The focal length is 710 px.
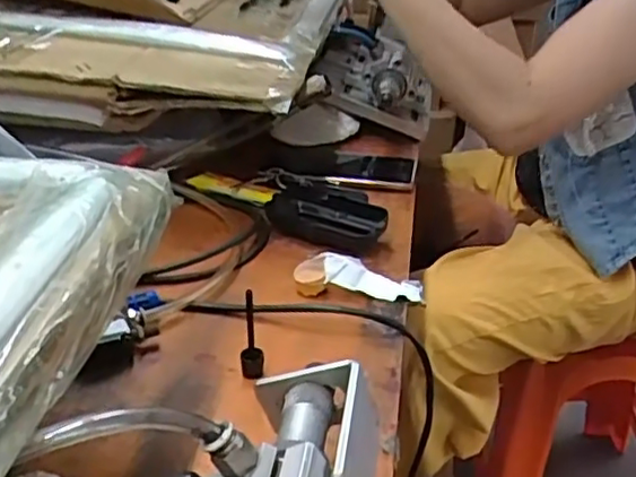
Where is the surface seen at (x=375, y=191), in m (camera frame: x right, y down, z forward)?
(0.060, -0.049, 0.739)

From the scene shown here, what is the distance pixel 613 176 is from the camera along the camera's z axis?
2.548ft

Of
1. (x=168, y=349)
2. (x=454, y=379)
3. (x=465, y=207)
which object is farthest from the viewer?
(x=465, y=207)

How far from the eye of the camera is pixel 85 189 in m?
0.358

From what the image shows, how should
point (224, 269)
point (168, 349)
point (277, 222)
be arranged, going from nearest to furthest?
1. point (168, 349)
2. point (224, 269)
3. point (277, 222)

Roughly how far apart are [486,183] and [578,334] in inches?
16.22

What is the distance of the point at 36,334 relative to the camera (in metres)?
0.265

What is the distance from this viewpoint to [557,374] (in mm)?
944

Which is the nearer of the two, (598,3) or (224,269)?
(224,269)

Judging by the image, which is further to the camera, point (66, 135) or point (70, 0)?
point (70, 0)

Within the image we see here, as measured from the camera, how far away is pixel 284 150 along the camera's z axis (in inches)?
34.69

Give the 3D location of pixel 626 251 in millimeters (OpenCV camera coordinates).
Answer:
(355, 15, 797)

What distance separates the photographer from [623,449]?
1.329 metres

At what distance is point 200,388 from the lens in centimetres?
46.0

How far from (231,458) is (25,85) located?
0.502 meters

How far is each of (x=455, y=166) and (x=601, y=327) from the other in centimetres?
46.7

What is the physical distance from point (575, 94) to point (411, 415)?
38.8 cm

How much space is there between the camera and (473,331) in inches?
28.29

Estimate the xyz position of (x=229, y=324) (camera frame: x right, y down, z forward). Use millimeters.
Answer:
(-64, 63, 521)

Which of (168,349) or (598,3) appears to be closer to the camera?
(168,349)

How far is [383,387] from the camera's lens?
453mm

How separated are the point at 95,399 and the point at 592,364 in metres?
0.724

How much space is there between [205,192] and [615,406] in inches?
41.56
